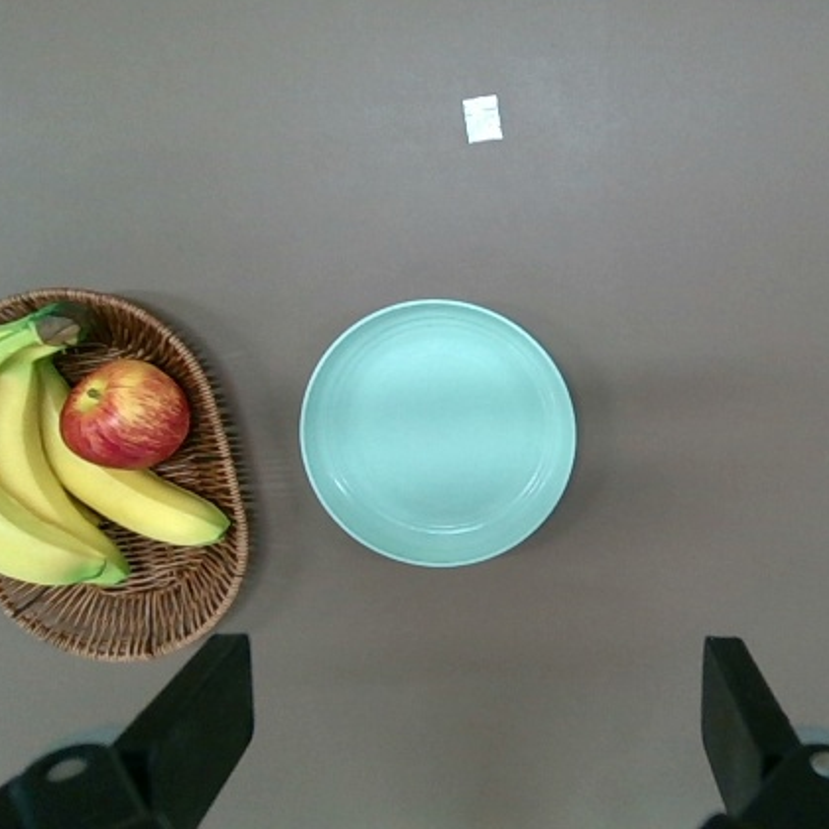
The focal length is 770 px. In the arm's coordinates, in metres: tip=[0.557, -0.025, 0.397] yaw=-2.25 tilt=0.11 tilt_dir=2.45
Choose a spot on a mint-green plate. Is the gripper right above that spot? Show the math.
Mint-green plate: at (436, 426)
Spot straight below the gripper: (514, 342)
Gap right in the image ≈ -0.059 m
Gap up in the image ≈ -0.063 m
Image right, in the arm's axes = (cos(yaw), sin(yaw)) = (cos(-2.25), sin(-2.25)) = (-0.628, -0.778)
Image up, in the arm's axes = (-sin(yaw), cos(yaw)) = (0.778, -0.628)
Move = gap right × image right + gap up × image up = -0.059 × (-0.628, -0.778) + (-0.063) × (0.778, -0.628) = (-0.012, 0.085) m
Target = tip + move = (0.557, -0.025) + (-0.012, 0.085) = (0.545, 0.060) m
Distance to move = √((-0.012)² + 0.085²) = 0.086 m
Lined up (within 0.02 m)? 0.086 ≥ 0.02, so no
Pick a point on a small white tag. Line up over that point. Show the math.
Small white tag: at (479, 109)
Spot straight below the gripper: (514, 342)
Gap right in the image ≈ -0.022 m
Gap up in the image ≈ 0.162 m
Image right, in the arm's axes = (cos(yaw), sin(yaw)) = (cos(-2.25), sin(-2.25)) = (-0.628, -0.778)
Image up, in the arm's axes = (-sin(yaw), cos(yaw)) = (0.778, -0.628)
Move = gap right × image right + gap up × image up = -0.022 × (-0.628, -0.778) + 0.162 × (0.778, -0.628) = (0.140, -0.085) m
Target = tip + move = (0.557, -0.025) + (0.140, -0.085) = (0.697, -0.110) m
Distance to move = √(0.140² + (-0.085)²) = 0.164 m
Already lined up (within 0.02 m)? 0.164 ≥ 0.02, so no
